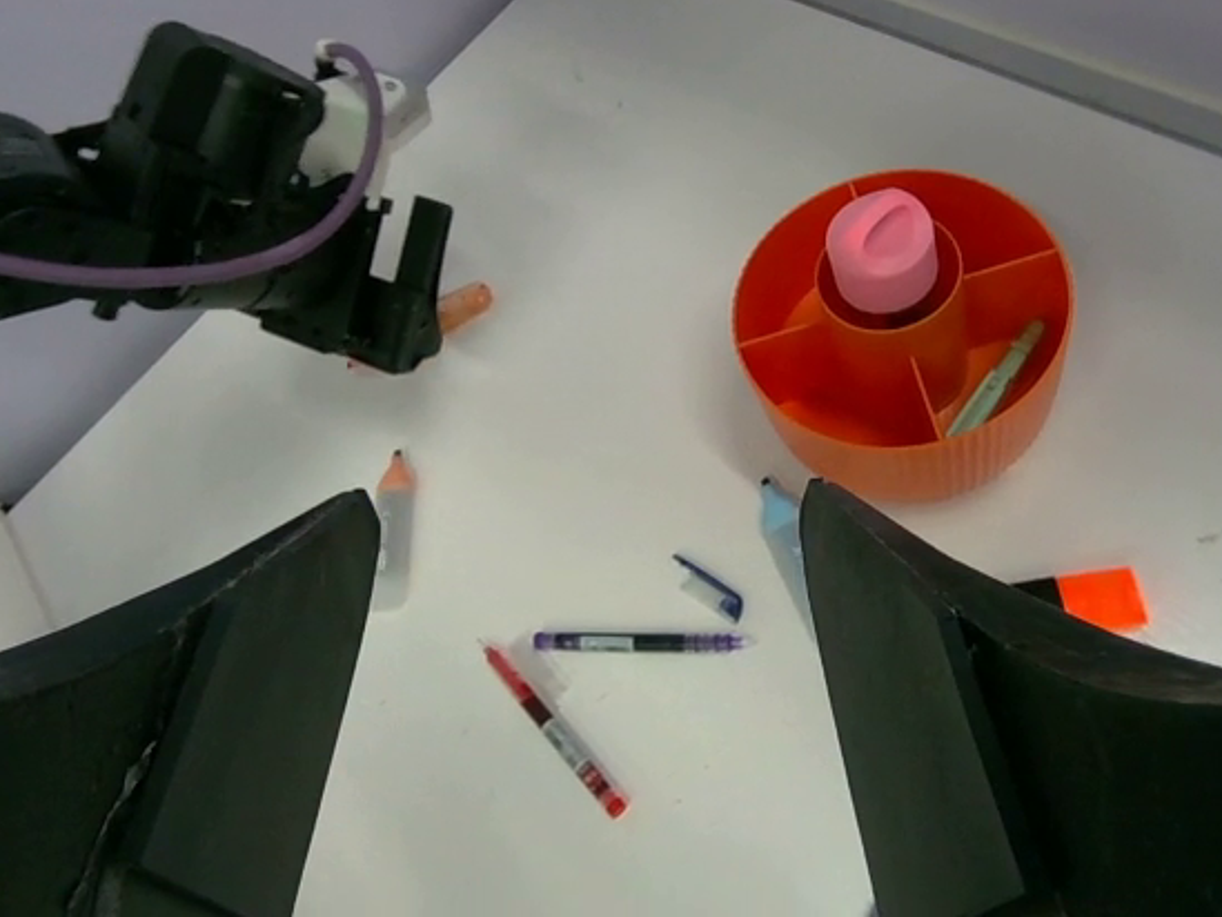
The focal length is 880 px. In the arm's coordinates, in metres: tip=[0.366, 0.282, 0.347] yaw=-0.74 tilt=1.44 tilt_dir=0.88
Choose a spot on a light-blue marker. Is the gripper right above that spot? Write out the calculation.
Light-blue marker: pixel (780, 506)
Spot straight below the gripper: (840, 775)
Error right in the image ≈ -0.011 m
Error up in the image ≈ 0.129 m
Image right, in the arm's axes = (cos(yaw), sin(yaw)) = (cos(-0.74), sin(-0.74)) = (0.738, -0.674)
Image up, in the arm's axes = (-sin(yaw), cos(yaw)) = (0.674, 0.738)
Move = error right × image right + error up × image up = -0.011 × (0.738, -0.674) + 0.129 × (0.674, 0.738) = (0.079, 0.103) m
Target = tip + move = (0.366, 0.282) + (0.079, 0.103) = (0.445, 0.385) m
Distance to move = √(0.079² + 0.103²) = 0.130 m
Lined up (within 0.02 m)? 0.130 ≥ 0.02, so no
